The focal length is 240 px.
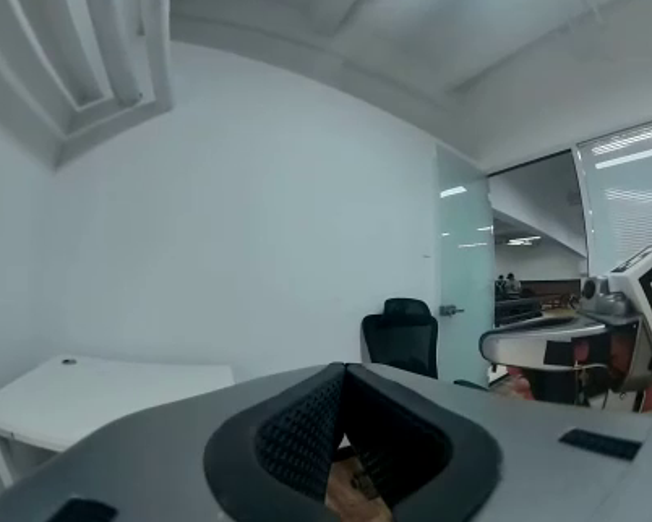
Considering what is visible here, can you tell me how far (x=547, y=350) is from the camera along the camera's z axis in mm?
139

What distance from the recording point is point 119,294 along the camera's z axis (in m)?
0.936

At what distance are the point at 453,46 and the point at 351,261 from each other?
2.319 m

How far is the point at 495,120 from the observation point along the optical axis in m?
1.888

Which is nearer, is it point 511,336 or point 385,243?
point 511,336

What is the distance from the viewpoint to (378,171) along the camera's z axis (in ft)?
5.177

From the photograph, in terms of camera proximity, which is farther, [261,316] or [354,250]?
[354,250]

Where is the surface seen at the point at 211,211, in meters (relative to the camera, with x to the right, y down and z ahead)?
(-0.562, -0.237, 1.132)

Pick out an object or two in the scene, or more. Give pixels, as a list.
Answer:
- table (98, 389)

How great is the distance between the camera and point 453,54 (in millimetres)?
1753

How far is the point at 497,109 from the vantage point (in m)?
1.847

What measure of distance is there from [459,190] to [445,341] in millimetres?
1281

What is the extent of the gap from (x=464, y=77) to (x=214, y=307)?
117.97 inches

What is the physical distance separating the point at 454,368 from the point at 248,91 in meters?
2.436

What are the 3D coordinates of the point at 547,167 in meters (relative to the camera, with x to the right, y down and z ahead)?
(3.860, -1.589, 3.142)

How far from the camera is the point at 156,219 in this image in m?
1.021

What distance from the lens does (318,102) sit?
1.407 metres

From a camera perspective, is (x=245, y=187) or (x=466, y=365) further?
(x=466, y=365)
